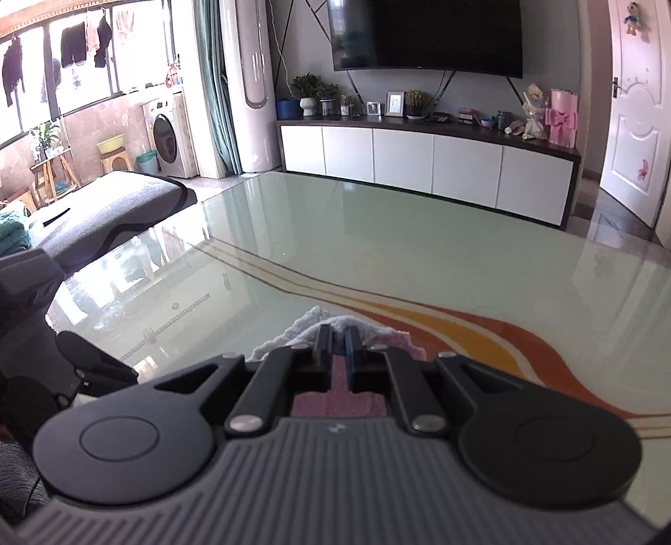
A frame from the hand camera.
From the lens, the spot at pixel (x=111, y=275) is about 461 mm away.
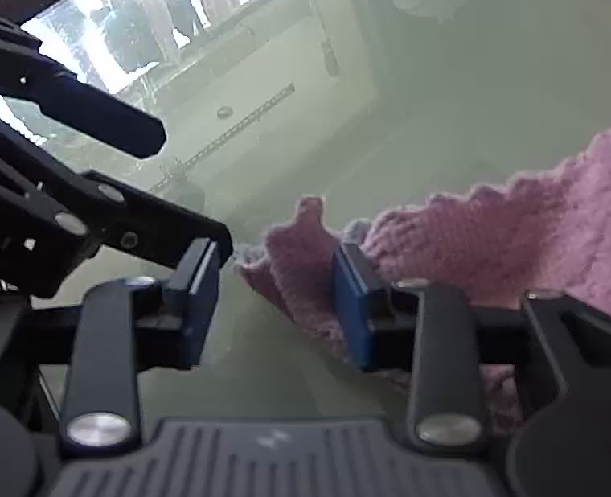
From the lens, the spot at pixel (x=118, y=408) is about 65 mm away.
